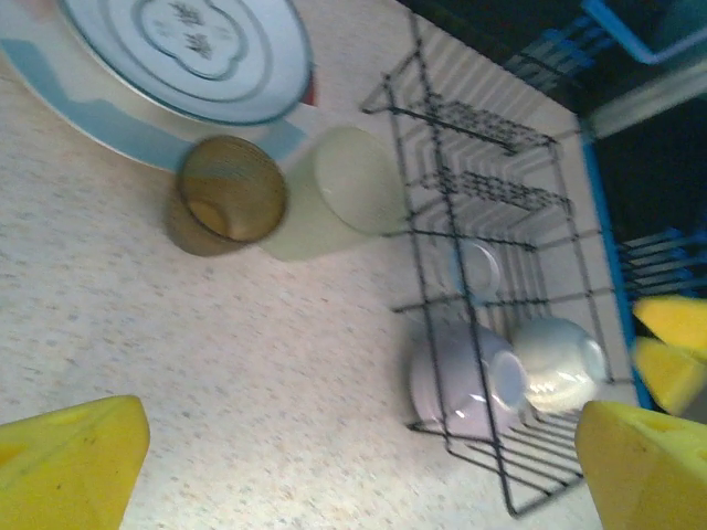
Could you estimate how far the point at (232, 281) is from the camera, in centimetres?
Close to 34.0 centimetres.
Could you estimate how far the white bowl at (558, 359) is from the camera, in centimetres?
Close to 45.9 centimetres.
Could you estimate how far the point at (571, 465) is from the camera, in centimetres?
Close to 54.8 centimetres.
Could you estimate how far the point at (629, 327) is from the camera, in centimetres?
Close to 75.8 centimetres.
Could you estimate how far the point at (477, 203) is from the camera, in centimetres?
Close to 56.9 centimetres.
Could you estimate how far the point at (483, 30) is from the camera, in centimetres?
Close to 64.1 centimetres.
